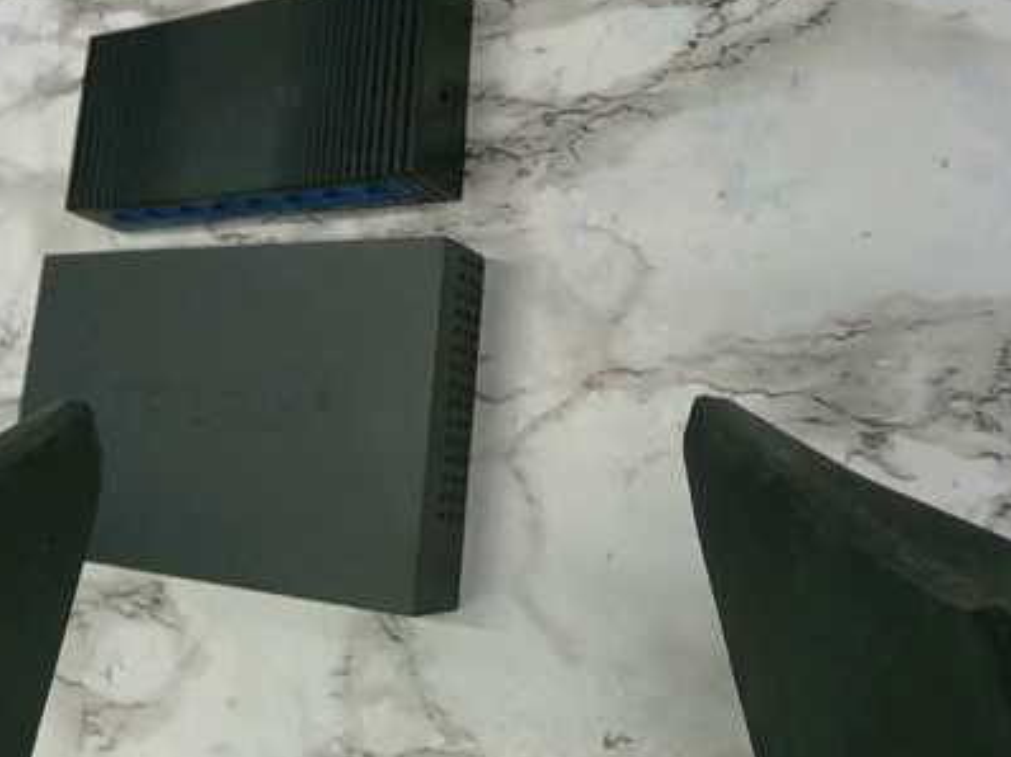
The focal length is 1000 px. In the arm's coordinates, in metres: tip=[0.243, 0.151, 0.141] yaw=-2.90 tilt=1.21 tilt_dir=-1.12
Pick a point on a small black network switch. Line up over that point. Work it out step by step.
Small black network switch: at (308, 100)
Spot straight below the gripper: (651, 491)
Error right in the picture ≈ -0.086 m
Error up in the picture ≈ 0.118 m
Picture right, in the arm's axes = (cos(yaw), sin(yaw)) = (cos(-2.90), sin(-2.90)) = (-0.971, -0.239)
Picture up, in the arm's axes = (-sin(yaw), cos(yaw)) = (0.239, -0.971)
Move = error right * picture right + error up * picture up = -0.086 * (-0.971, -0.239) + 0.118 * (0.239, -0.971) = (0.112, -0.094) m
New position = tip + move = (0.243, 0.151) + (0.112, -0.094) = (0.355, 0.057) m
Distance to move = sqrt(0.112^2 + (-0.094)^2) = 0.146 m
Lined up before moving (within 0.02 m)? 0.146 >= 0.02, so no
